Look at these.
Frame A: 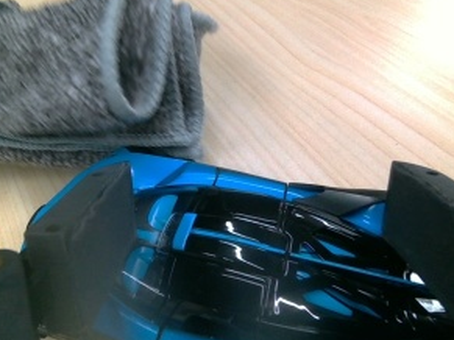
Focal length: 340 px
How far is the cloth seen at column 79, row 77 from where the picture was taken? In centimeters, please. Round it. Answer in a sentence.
Looking through the camera, the cloth seen at column 79, row 77 is about 11cm away.

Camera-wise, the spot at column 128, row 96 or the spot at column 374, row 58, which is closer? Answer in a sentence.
For the spot at column 128, row 96 versus the spot at column 374, row 58, closer to the camera is the spot at column 128, row 96.

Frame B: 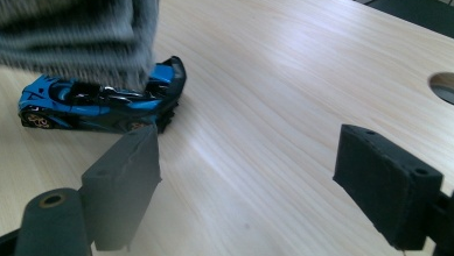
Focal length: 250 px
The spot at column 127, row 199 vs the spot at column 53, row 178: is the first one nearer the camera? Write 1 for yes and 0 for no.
1

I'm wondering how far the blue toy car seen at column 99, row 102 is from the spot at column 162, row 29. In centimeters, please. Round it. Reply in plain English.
Straight-line distance, the spot at column 162, row 29 to the blue toy car seen at column 99, row 102: 15cm.

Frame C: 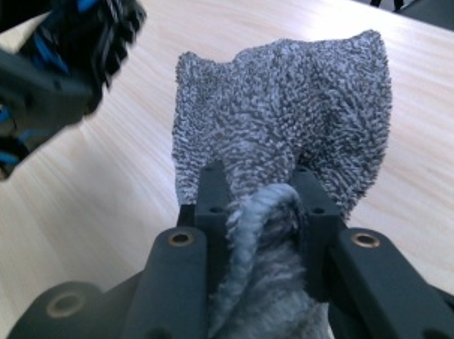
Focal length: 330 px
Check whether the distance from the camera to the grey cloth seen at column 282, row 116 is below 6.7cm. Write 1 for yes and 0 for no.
0

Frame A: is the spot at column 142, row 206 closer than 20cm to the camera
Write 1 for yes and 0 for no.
1

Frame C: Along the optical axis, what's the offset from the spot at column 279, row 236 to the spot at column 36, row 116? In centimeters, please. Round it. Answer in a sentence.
The depth of the spot at column 36, row 116 exceeds that of the spot at column 279, row 236 by 4cm.

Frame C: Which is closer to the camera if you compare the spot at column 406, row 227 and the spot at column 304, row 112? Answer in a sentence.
Comparing the spot at column 406, row 227 with the spot at column 304, row 112, the nearer to the camera is the spot at column 304, row 112.

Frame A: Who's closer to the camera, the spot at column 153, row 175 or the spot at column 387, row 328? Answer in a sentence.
Between the spot at column 153, row 175 and the spot at column 387, row 328, the lens is nearest to the spot at column 387, row 328.

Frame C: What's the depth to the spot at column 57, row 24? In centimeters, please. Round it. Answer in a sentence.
The spot at column 57, row 24 sits 13cm from the camera.

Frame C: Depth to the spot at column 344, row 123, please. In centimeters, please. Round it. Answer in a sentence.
By my estimate, the spot at column 344, row 123 is 11cm from the camera.

